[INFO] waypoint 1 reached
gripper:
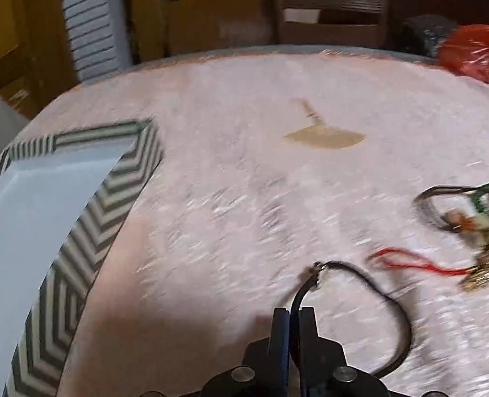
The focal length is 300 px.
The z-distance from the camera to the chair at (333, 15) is 88.3 cm.
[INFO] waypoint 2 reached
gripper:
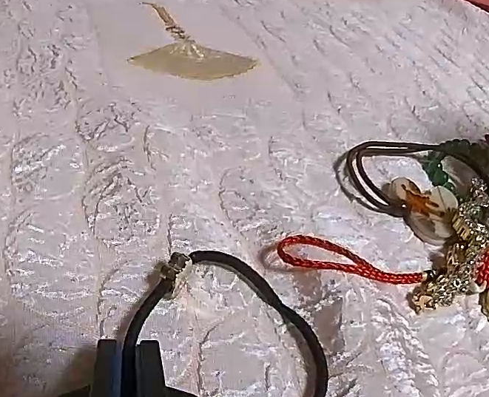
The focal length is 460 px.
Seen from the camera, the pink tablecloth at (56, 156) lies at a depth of 17.4 cm.
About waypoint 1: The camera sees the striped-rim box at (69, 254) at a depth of 13.5 cm.
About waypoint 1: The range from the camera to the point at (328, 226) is 17.3 cm.
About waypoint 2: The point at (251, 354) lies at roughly 13.1 cm from the camera.
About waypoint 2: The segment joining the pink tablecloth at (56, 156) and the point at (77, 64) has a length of 8.1 cm.
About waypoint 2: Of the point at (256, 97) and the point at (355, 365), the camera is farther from the point at (256, 97).
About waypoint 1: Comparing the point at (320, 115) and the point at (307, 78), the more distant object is the point at (307, 78).
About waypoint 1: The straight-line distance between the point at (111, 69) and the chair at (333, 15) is 83.3 cm.
